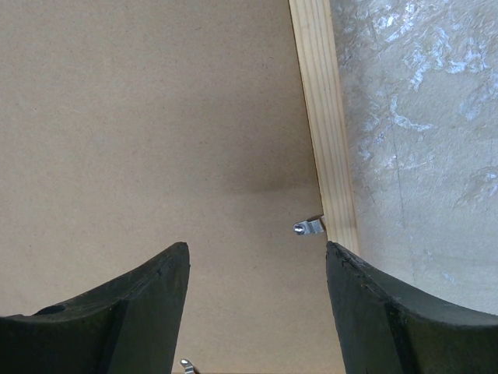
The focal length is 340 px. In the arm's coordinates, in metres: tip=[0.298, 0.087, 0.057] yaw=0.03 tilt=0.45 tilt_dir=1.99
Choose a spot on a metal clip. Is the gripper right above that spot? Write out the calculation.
Metal clip: pixel (311, 226)
Spot straight below the gripper: (272, 209)
Offset right in the image ≈ 0.023 m
Offset up in the image ≈ -0.007 m
Image right, in the arm's axes = (cos(yaw), sin(yaw)) = (cos(0.03), sin(0.03)) = (1.000, 0.030)
Image up, in the arm's axes = (-sin(yaw), cos(yaw)) = (-0.030, 1.000)
Move = offset right × image right + offset up × image up = 0.023 × (1.000, 0.030) + (-0.007) × (-0.030, 1.000) = (0.023, -0.006) m
Goal = tip + move = (0.298, 0.087) + (0.023, -0.006) = (0.321, 0.081) m
Length of the move = √(0.023² + (-0.006)²) = 0.024 m
Lined up (within 0.02 m)? 0.024 ≥ 0.02, so no
